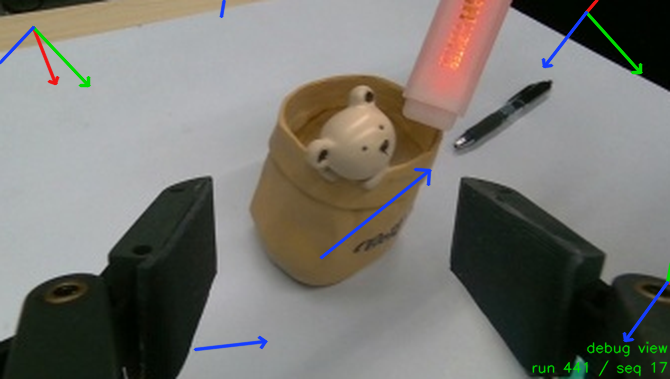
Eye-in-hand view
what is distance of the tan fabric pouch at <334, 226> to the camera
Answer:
Looks like 186 mm.
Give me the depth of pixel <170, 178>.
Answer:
Roughly 253 mm.
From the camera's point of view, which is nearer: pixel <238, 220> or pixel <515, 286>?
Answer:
It's pixel <515, 286>.
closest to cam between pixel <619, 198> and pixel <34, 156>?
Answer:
Pixel <34, 156>.
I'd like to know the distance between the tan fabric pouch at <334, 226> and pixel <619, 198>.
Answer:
The distance is about 236 mm.
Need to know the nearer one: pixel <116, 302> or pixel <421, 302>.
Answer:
The nearer one is pixel <116, 302>.
